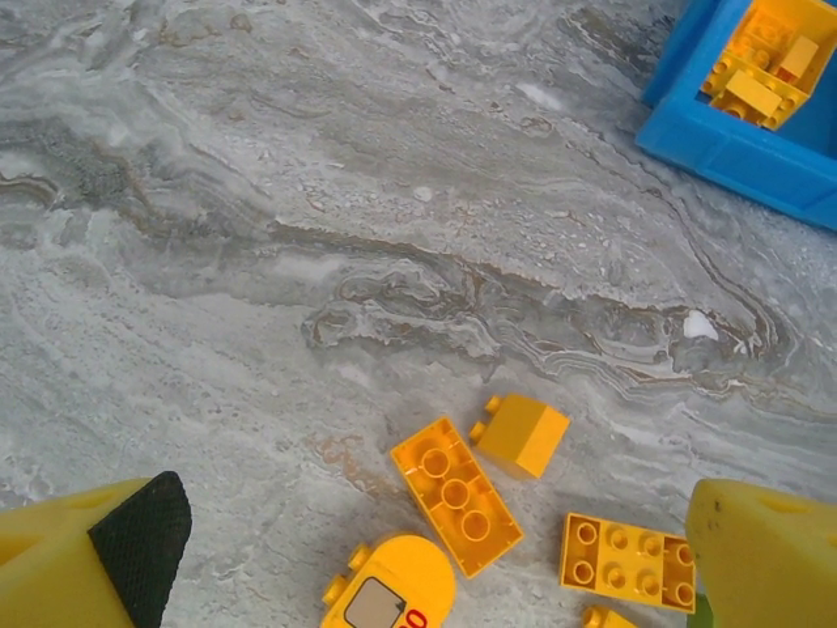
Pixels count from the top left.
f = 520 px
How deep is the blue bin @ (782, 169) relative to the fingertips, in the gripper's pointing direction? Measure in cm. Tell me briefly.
22.7 centimetres more.

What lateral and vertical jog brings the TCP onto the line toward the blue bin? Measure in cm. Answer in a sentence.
You'd go 19.8 centimetres to the right and 2.2 centimetres up.

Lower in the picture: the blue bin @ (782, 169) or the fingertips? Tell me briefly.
The fingertips are lower in the picture.

